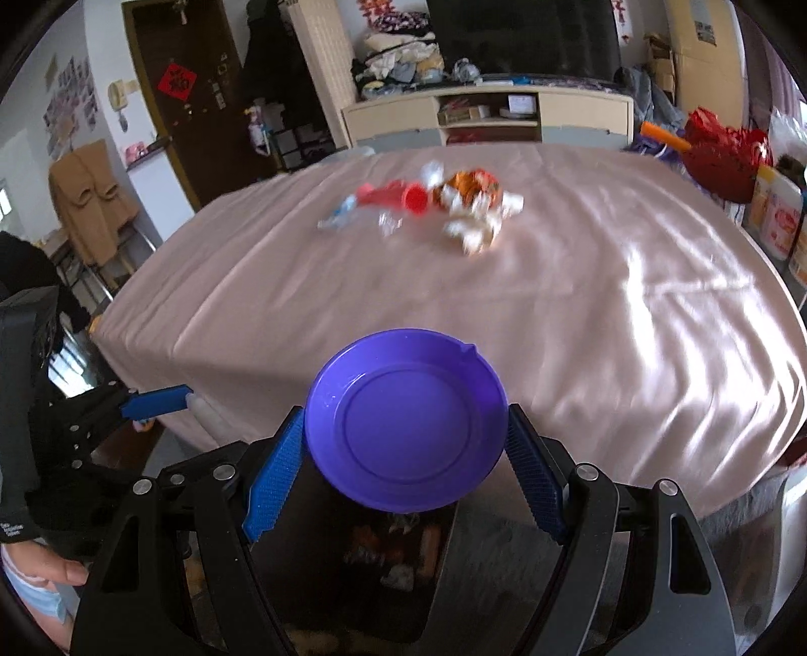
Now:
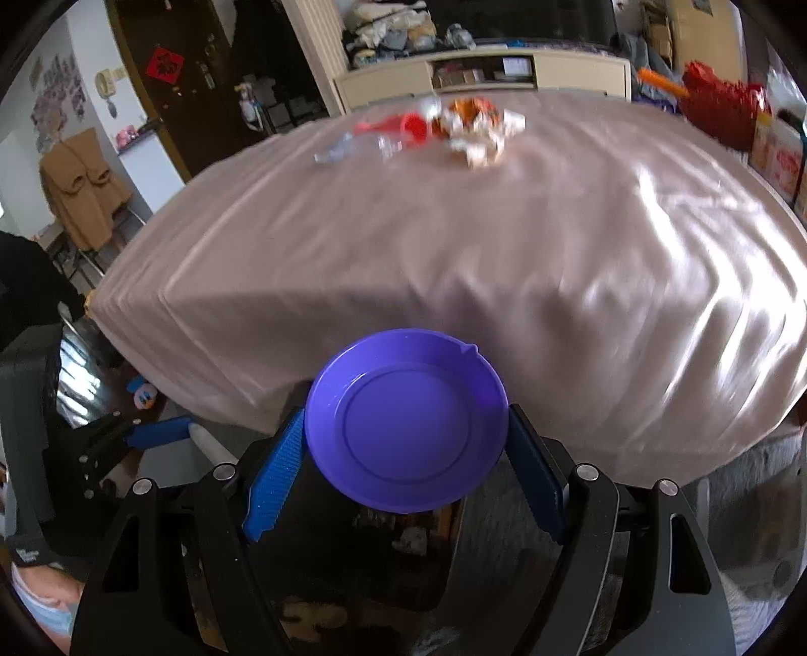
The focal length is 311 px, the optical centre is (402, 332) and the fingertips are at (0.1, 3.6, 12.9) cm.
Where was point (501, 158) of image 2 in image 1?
[497, 242]
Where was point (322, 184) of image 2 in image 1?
[324, 258]
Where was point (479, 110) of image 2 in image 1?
[479, 187]
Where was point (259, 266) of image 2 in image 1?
[263, 348]
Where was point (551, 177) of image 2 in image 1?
[542, 270]
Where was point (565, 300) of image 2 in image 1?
[536, 415]
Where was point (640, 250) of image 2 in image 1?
[614, 362]
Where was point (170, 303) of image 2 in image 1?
[179, 363]
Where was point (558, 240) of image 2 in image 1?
[537, 353]
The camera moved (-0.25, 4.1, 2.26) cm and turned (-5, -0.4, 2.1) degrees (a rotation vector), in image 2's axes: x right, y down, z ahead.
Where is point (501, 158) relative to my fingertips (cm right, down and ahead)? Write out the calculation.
Same point in image 1: (497, 242)
Lens distortion: too large to triangulate
Estimated depth: about 21.3 cm
Right of the camera: about 7.9 cm
Down from the camera: about -14.0 cm
From the fingertips = (right, down, depth) - fingertips = (7.9, -14.0, 21.3) - (0.1, 3.6, 12.9) = (7.8, -17.6, 8.4) cm
Is that point where the fingertips would close? no
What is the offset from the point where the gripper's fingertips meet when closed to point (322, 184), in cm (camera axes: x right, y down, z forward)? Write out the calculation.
Same point in image 1: (324, 258)
Lens distortion: too large to triangulate
Estimated depth: about 25.8 cm
Right of the camera: about -7.4 cm
Down from the camera: about -13.6 cm
From the fingertips = (right, down, depth) - fingertips = (-7.4, -13.6, 25.8) - (0.1, 3.6, 12.9) = (-7.5, -17.2, 12.9) cm
Is that point where the fingertips would close? no
